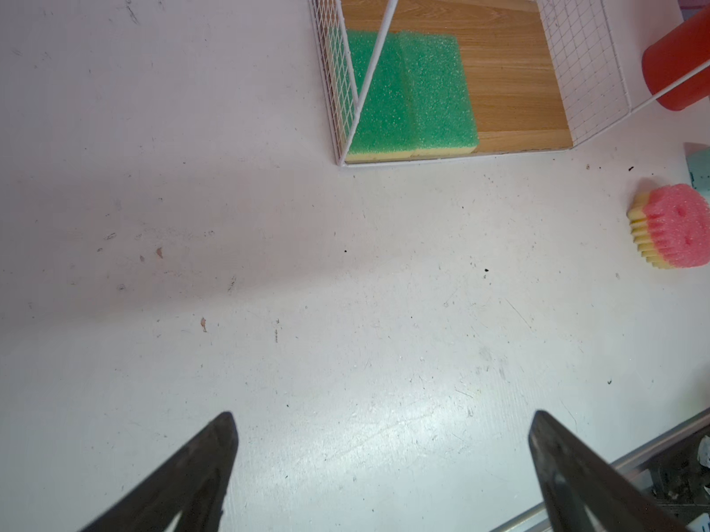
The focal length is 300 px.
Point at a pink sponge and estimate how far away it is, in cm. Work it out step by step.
Position in the image: (673, 226)
Edge pixels: (663, 186), (682, 267)
Apparent span = √((682 - 663)² + (267 - 186)²) = 83 px
True span ≈ 9.6 cm
Distance from the camera = focal length · true span / apparent span = 300 · 9.6 / 83 = 34.7 cm
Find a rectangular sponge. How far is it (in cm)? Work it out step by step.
Position in the image: (416, 120)
Edge pixels: (404, 31), (412, 157)
Apparent span = √((412 - 404)² + (157 - 31)²) = 126 px
True span ≈ 12.0 cm
Distance from the camera = focal length · true span / apparent span = 300 · 12.0 / 126 = 28.6 cm
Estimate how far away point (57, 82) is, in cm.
23.3
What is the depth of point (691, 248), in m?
0.362
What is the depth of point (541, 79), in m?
0.365
